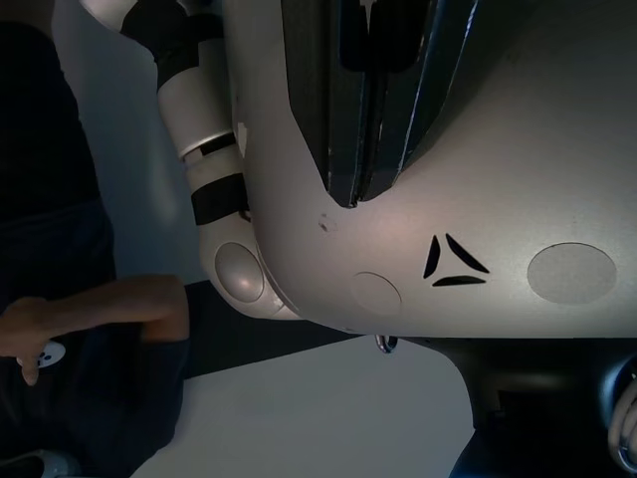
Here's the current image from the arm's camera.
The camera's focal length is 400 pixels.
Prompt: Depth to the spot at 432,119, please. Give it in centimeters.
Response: About 7.3 cm from the camera.

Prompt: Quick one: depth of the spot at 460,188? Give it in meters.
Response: Estimated at 0.102 m.

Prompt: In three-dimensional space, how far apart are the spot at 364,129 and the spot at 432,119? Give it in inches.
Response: About 0.5 in apart.

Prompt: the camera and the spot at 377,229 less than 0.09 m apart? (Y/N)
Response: N

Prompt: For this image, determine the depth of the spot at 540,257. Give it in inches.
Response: The spot at 540,257 sits about 3.9 in away.

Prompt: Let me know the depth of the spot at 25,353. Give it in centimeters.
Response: Around 61.8 cm.

